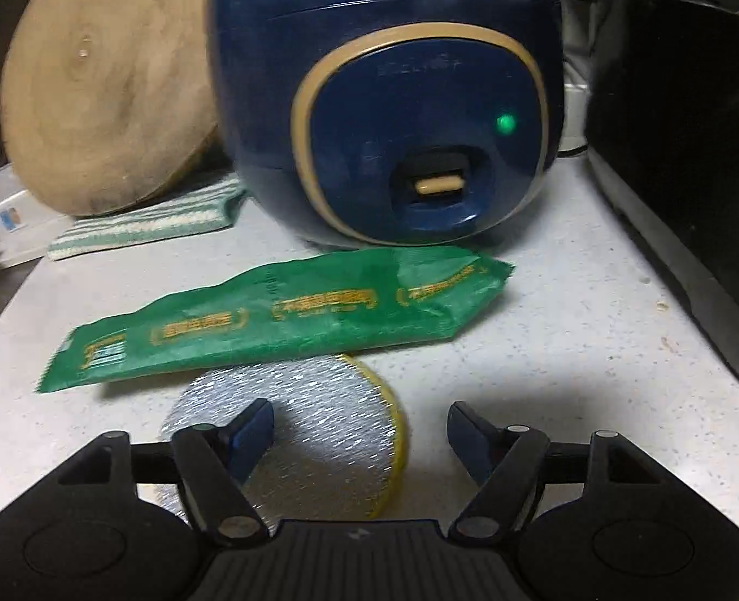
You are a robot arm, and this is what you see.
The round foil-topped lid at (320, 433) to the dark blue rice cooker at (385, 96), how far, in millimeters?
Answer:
~133 mm
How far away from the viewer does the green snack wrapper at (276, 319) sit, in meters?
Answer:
Around 0.168 m.
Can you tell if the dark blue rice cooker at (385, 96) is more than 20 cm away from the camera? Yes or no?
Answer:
No.
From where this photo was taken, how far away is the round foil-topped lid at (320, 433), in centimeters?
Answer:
The round foil-topped lid at (320, 433) sits about 15.2 cm away.
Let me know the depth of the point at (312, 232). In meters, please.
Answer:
Close to 0.214 m.
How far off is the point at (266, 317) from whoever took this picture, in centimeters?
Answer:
Close to 16.7 cm.
